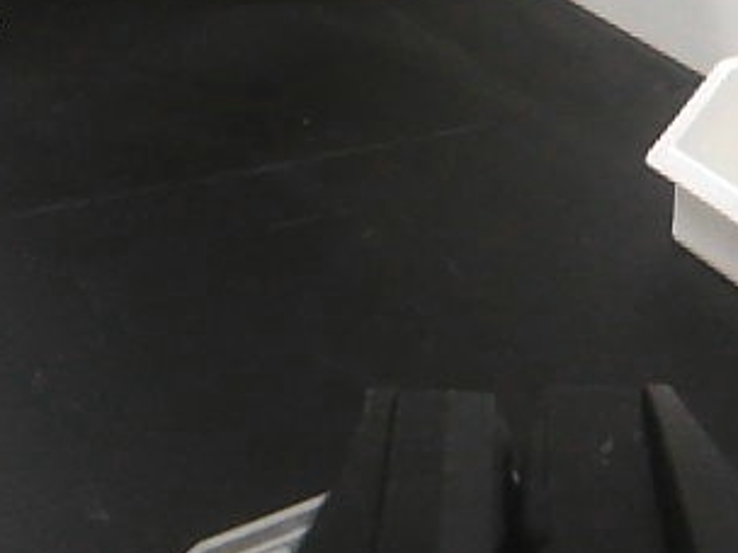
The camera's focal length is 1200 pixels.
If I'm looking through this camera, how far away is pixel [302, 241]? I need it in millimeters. Close to 726 mm.
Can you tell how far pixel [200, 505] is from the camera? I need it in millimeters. It's about 549 mm away.
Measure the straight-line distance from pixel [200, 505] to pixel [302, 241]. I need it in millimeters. Roughly 215 mm in a straight line.
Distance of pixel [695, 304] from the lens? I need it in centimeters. Close to 68.8 cm.
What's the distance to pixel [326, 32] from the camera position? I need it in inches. Roughly 39.6 in.
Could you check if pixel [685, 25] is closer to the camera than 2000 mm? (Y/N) Y
